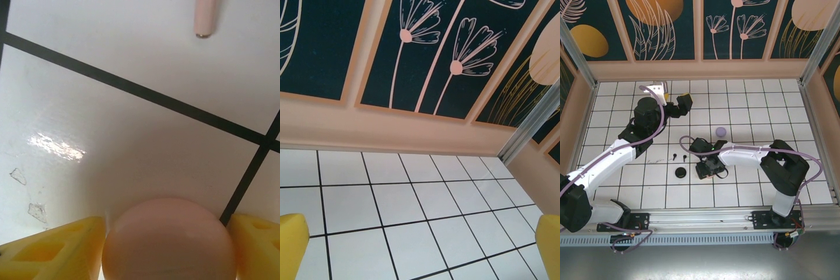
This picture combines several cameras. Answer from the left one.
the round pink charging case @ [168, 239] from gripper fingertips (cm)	2.0
